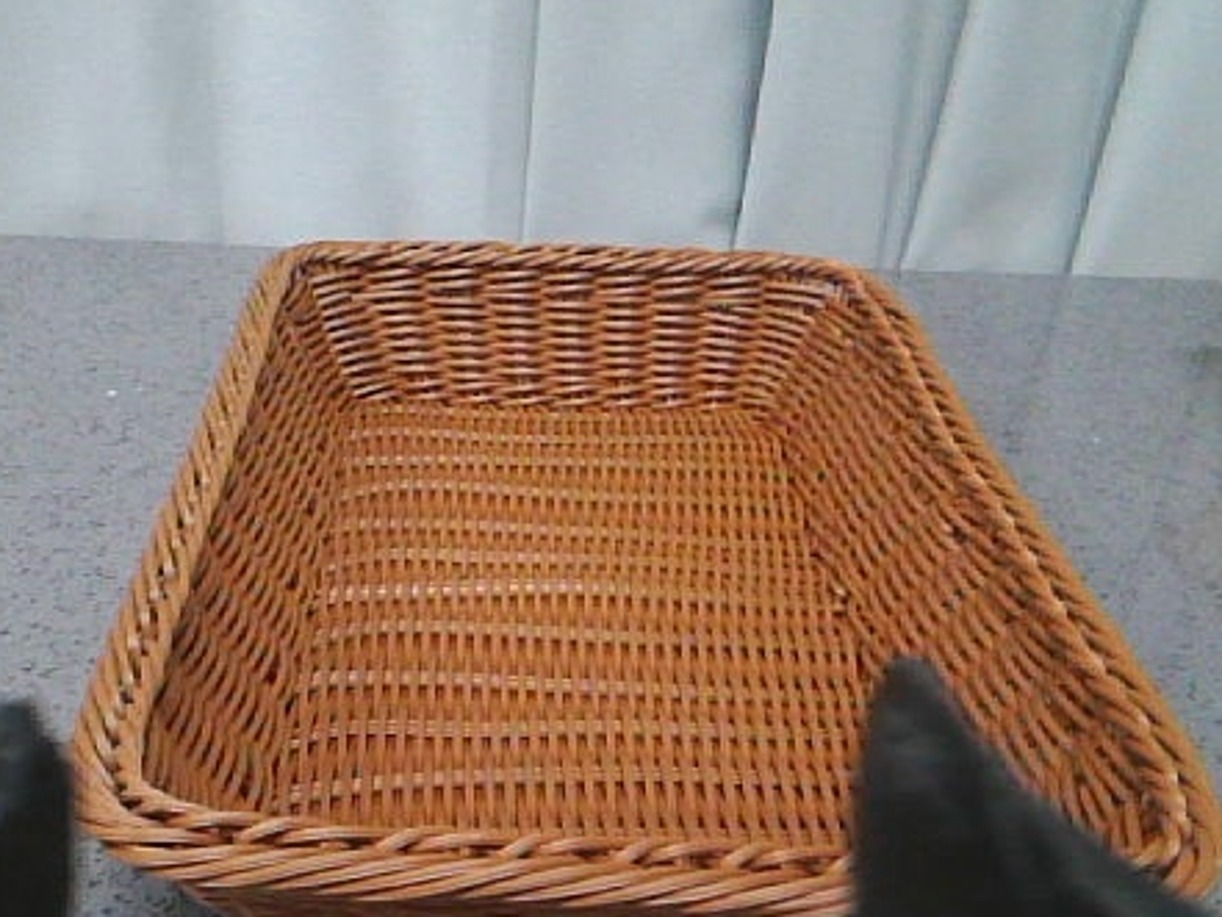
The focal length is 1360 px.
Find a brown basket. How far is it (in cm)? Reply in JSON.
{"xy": [547, 552], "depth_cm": 45.9}
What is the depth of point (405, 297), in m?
0.540
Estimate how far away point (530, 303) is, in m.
0.543
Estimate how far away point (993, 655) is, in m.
0.363
